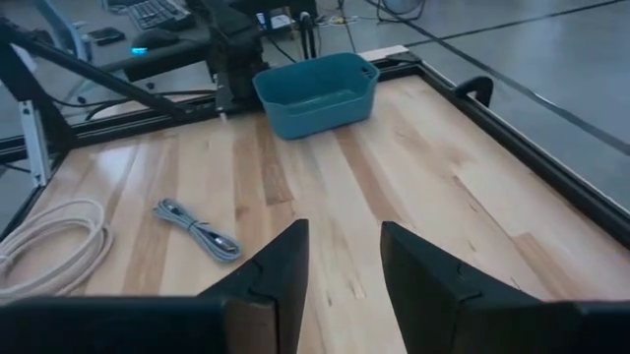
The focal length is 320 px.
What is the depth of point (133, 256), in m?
0.394
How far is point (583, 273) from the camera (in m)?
0.309
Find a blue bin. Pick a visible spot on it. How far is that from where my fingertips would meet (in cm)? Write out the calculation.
Where the fingertips would meet: at (347, 234), depth ~ 10.9 cm
Blue bin: at (316, 92), depth ~ 63.7 cm
Forward = object depth - fingertip depth = 63.7 - 10.9 = 52.8 cm
Right of the fingertips ~ -1.0 cm
Down from the fingertips ~ -19.3 cm
Total distance = sqrt(forward**2 + right**2 + down**2) = sqrt(52.8**2 + (-1.0)**2 + (-19.3)**2) = 56.2 cm
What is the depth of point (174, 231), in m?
0.418
